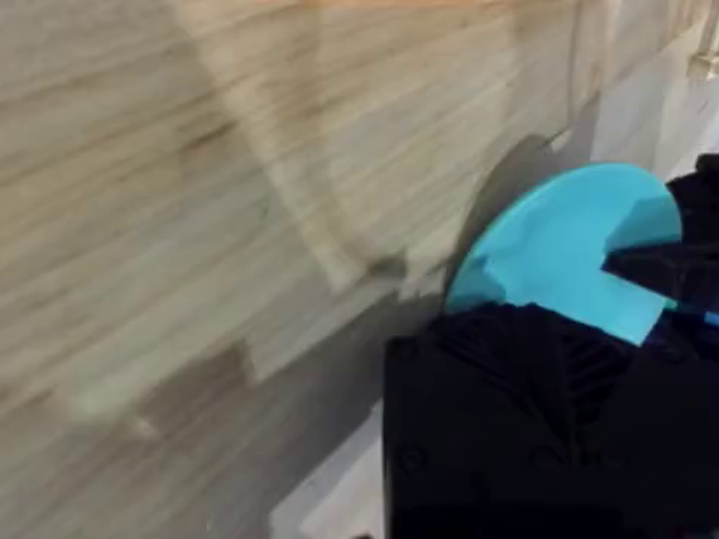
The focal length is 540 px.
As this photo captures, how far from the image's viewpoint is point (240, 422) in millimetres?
127

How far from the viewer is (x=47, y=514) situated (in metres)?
0.094

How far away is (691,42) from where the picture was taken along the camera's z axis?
0.393 meters

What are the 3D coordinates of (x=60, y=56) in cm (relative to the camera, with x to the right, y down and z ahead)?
(-4.0, -2.9, 7.4)

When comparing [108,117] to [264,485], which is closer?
[108,117]

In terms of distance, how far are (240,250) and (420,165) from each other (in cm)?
6.5

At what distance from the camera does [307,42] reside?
0.107 m

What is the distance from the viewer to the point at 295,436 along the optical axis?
147mm

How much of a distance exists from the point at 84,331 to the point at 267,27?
0.061 meters

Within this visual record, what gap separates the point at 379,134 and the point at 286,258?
0.039m

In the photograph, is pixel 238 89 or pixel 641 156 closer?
pixel 238 89

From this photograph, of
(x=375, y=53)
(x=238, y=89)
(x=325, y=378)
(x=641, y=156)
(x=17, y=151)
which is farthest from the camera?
(x=641, y=156)

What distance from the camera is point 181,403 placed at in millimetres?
111

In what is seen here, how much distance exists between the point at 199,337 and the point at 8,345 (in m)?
0.035

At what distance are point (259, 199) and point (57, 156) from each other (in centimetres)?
4.0

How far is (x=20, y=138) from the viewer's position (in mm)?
73

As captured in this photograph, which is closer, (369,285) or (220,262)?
(220,262)

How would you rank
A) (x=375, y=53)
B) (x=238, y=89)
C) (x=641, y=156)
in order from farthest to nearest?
(x=641, y=156), (x=375, y=53), (x=238, y=89)

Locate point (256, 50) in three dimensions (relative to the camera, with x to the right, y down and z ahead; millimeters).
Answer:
(-18, -39, 98)

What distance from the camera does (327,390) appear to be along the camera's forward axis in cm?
15.3

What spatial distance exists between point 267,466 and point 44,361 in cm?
7.1

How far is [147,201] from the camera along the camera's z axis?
91 millimetres

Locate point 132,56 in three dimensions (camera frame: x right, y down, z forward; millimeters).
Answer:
(-33, -32, 82)
